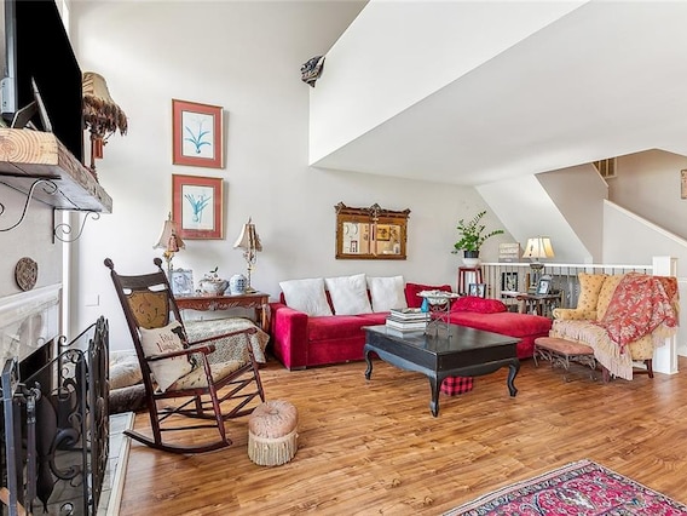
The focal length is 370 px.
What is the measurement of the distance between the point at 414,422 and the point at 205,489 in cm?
144

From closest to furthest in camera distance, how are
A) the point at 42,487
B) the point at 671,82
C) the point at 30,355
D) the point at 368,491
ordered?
the point at 42,487
the point at 30,355
the point at 368,491
the point at 671,82

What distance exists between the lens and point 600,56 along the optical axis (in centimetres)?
218

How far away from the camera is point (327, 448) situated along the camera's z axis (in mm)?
2248

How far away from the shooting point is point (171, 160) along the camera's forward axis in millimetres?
3970

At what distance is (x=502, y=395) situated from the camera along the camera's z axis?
3170mm

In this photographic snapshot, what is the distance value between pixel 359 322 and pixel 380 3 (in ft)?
9.98

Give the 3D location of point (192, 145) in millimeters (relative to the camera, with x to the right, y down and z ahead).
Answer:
(-1688, -1250, 4069)

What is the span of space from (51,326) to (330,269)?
334 centimetres

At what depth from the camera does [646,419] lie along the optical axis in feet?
9.11

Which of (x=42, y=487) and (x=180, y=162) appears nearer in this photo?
(x=42, y=487)

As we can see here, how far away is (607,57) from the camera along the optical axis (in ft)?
7.19

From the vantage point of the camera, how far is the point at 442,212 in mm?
5836

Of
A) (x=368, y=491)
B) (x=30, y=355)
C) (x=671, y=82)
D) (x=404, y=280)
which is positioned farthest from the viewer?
(x=404, y=280)

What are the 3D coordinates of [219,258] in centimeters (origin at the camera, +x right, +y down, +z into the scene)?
(-143, 1, 421)

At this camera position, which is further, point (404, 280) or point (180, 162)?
point (404, 280)

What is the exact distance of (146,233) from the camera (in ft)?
12.6

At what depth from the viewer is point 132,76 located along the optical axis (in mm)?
3796

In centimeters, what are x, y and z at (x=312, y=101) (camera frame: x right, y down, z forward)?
(-39, -197, 465)

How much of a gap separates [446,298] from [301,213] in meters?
2.27

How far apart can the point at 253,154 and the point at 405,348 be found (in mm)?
2878

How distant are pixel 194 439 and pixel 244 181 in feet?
9.53
